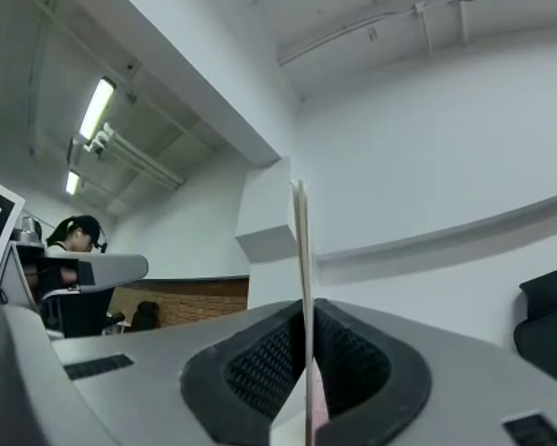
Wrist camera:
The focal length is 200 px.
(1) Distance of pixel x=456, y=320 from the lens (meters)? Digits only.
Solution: 0.700
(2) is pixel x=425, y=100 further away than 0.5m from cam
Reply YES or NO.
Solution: YES
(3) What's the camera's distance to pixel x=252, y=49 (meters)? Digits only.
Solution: 1.274
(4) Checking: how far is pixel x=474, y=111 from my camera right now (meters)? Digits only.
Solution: 0.777
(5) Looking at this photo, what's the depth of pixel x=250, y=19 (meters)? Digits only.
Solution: 1.307
